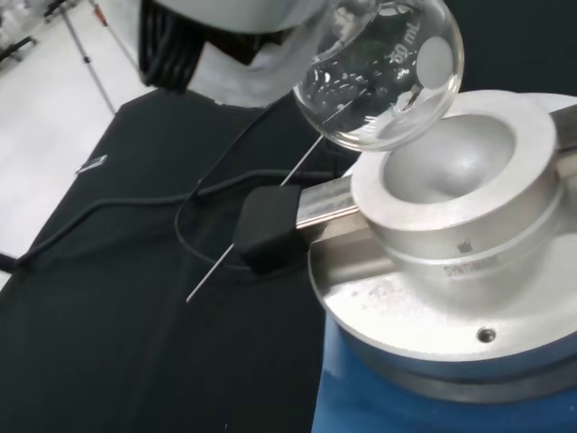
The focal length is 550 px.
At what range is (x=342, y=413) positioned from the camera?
0.225 m

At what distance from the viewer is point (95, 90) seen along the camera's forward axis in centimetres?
372.9

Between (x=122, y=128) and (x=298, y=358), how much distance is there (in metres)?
0.529

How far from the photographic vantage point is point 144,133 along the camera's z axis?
2.327ft

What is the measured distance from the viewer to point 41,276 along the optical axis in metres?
0.567

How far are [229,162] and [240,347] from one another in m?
0.235

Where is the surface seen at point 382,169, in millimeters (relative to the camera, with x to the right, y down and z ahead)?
(38, -20, 227)

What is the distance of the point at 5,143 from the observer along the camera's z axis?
3844mm

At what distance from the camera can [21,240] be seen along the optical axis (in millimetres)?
2656

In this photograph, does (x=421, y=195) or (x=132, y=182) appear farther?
(x=132, y=182)

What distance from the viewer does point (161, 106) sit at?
748 millimetres

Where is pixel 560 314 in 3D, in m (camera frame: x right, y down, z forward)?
(0.086, 0.031, 0.178)

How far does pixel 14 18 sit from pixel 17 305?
5.719 metres

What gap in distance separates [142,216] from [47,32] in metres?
5.441

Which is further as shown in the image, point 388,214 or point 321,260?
point 321,260

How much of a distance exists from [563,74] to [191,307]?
0.325m

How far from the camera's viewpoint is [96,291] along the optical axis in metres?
0.497

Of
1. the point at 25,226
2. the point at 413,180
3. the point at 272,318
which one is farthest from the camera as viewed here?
the point at 25,226

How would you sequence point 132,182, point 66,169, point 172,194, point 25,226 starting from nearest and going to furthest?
point 172,194, point 132,182, point 25,226, point 66,169

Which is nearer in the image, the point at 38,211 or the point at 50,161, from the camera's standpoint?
the point at 38,211

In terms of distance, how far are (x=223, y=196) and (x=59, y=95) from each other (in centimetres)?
399.7

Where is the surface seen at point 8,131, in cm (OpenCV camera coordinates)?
(-205.4, -62.8, 404.7)

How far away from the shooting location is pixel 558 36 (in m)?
0.443
